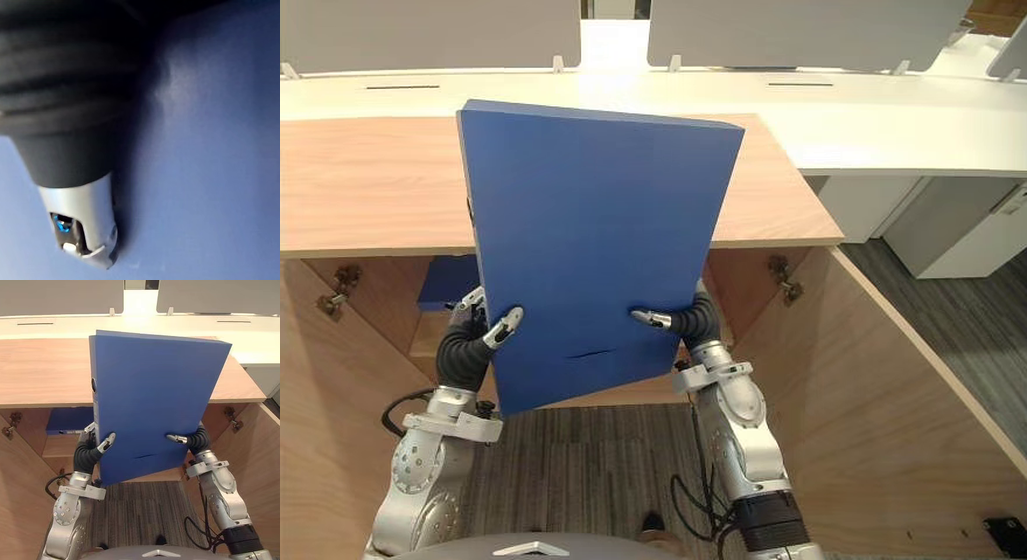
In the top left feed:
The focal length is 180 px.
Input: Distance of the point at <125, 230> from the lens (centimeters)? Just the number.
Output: 12.9
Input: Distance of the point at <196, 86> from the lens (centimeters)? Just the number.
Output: 9.2
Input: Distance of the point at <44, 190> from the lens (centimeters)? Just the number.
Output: 8.0
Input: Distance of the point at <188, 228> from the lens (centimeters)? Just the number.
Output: 11.7
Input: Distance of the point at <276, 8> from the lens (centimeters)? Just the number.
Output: 7.9
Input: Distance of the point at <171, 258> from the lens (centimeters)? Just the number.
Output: 12.5
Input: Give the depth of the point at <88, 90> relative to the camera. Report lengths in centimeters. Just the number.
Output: 6.7
